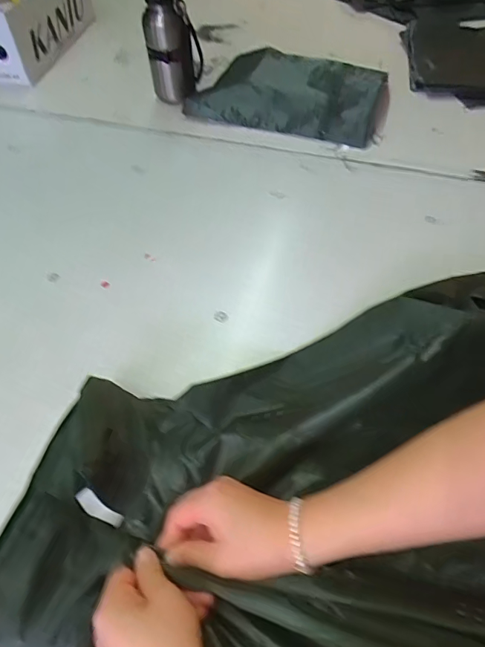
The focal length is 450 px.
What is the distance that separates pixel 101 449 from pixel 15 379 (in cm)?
15.4

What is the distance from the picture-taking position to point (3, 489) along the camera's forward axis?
41.2 centimetres

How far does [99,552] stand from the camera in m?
0.35

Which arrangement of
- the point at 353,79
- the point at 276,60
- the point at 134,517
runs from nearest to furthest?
1. the point at 134,517
2. the point at 353,79
3. the point at 276,60

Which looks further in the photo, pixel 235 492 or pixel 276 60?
pixel 276 60

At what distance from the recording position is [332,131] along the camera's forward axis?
743 millimetres

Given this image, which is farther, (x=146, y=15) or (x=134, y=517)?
(x=146, y=15)

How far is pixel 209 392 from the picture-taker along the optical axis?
44.6cm

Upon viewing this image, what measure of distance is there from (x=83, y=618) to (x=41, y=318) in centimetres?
32.5

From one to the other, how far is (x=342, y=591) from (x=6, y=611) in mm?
240

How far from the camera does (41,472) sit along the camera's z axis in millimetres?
382

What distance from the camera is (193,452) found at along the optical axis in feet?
1.34

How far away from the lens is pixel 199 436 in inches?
16.49

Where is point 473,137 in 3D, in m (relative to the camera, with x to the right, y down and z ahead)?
(0.440, -0.354, 0.863)

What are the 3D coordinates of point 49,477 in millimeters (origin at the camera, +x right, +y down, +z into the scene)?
(-162, 130, 379)

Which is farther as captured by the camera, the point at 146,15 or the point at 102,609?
the point at 146,15

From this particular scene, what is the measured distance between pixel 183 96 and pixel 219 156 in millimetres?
166

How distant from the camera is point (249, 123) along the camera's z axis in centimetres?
78.0

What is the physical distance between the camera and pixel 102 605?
31.2cm

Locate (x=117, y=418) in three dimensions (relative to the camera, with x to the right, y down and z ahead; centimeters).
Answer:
(-11.4, 8.7, 41.2)

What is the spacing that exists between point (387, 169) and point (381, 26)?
53.7 centimetres

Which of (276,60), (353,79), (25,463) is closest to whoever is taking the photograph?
(25,463)

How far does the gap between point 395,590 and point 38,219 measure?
2.069ft
